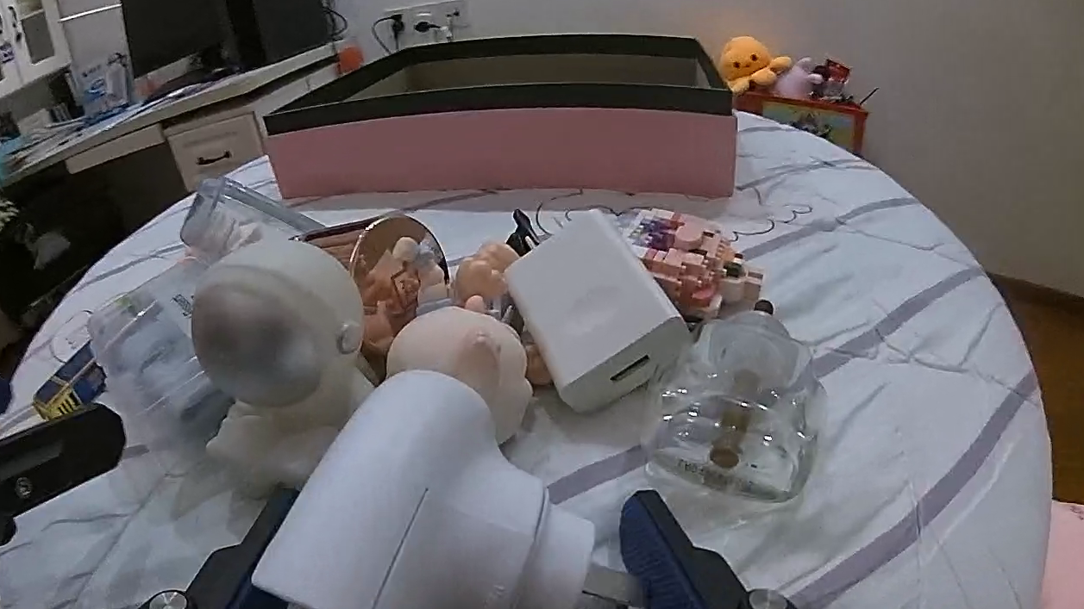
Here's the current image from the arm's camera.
Give your best guess for how wide the white charger block is. Use centimeters.
3.7 cm
Which object, the white plug adapter or the pink box, has more distance to the camera?
the pink box
Camera distance of the white charger block, in centimeters?
14.0 cm
